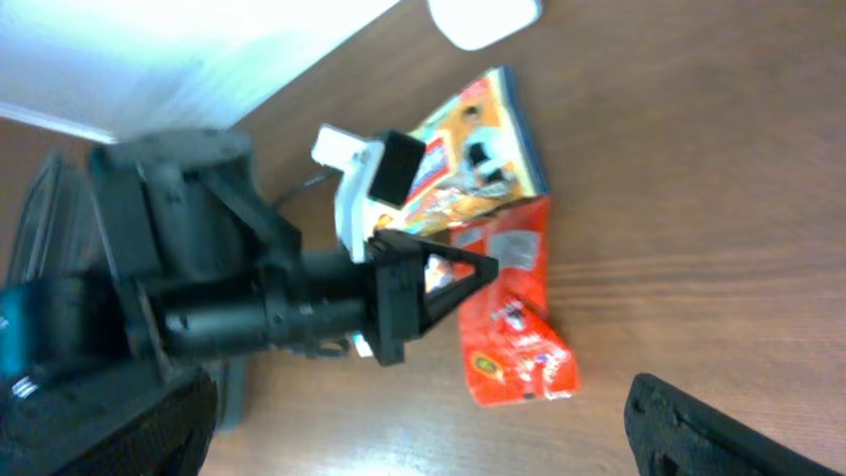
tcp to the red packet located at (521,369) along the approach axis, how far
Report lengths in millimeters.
190 mm
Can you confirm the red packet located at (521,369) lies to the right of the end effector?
yes
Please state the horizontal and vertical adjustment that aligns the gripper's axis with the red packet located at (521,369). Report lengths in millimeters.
right 78 mm; down 161 mm
